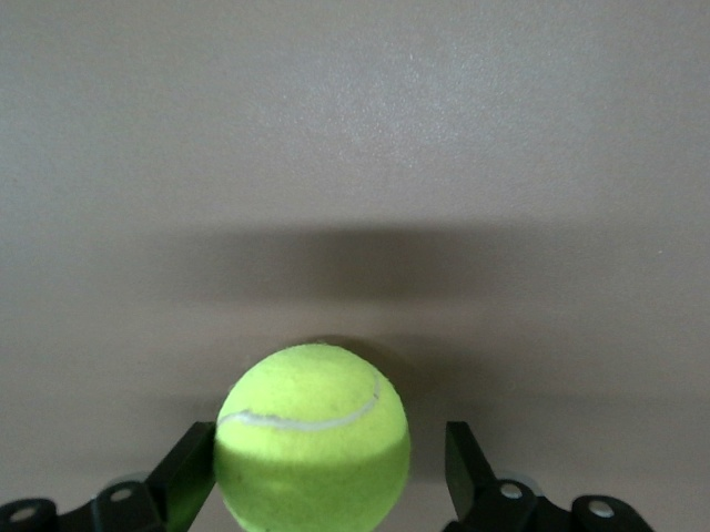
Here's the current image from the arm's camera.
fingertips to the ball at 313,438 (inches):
1.7
